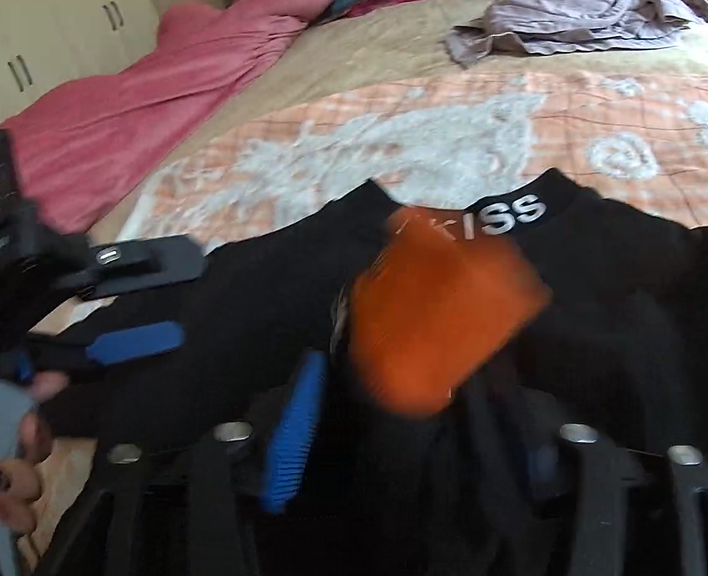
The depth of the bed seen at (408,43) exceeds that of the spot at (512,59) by 22.5 cm.
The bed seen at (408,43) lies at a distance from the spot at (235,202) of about 53.8 cm.
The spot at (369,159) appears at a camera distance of 33.9 cm.
